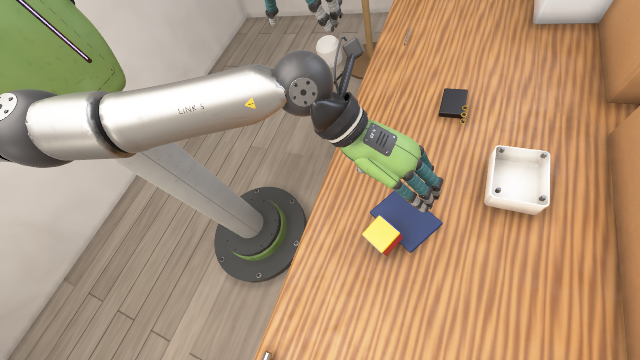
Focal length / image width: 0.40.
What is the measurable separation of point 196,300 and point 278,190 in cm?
72.9

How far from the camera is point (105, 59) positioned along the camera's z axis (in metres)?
0.586

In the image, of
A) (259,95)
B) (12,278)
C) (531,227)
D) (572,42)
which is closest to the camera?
(259,95)

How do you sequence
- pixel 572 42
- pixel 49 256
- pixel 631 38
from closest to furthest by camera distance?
pixel 631 38 → pixel 572 42 → pixel 49 256

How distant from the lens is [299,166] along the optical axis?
1.684 metres

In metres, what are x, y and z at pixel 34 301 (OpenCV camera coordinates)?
(-1.713, 0.729, 1.612)

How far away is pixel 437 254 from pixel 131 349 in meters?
1.648

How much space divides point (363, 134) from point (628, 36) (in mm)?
724

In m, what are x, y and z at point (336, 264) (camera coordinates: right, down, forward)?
(0.037, 0.191, 0.608)

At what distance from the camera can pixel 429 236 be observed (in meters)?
0.587

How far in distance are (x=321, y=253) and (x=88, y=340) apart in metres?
1.693

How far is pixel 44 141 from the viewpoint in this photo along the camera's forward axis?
0.297m

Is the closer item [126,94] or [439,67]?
[126,94]

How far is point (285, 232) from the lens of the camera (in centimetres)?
143.9

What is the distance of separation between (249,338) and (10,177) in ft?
4.970

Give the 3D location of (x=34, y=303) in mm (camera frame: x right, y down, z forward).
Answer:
(-1715, 742, 1614)

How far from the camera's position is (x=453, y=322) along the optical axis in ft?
1.652

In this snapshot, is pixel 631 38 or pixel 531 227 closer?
pixel 531 227

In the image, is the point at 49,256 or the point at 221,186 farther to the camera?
the point at 49,256

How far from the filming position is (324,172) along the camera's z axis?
1.617 meters

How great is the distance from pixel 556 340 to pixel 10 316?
8.077 ft

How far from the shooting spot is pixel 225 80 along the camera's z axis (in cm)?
28.8

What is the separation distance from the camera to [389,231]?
0.549 meters
